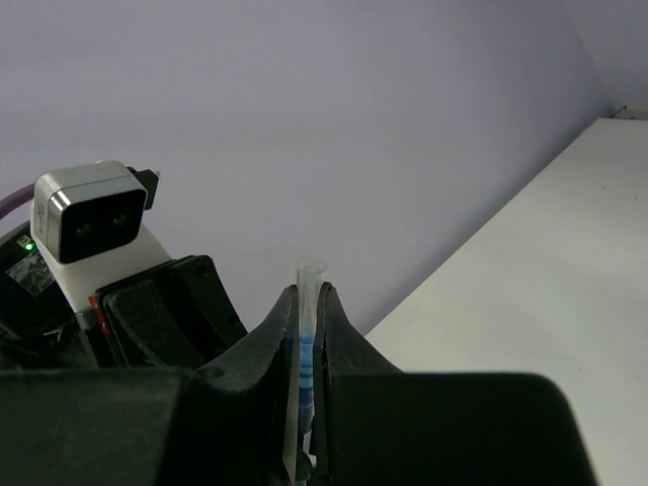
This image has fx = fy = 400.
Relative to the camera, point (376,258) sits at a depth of 69.2 centimeters.
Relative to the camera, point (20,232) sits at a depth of 21.7 centimeters.
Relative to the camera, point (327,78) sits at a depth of 57.6 centimeters.
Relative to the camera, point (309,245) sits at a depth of 65.9 centimeters.
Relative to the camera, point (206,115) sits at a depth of 55.7 centimeters.
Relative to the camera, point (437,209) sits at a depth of 68.3 centimeters.
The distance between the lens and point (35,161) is 52.2 centimeters.
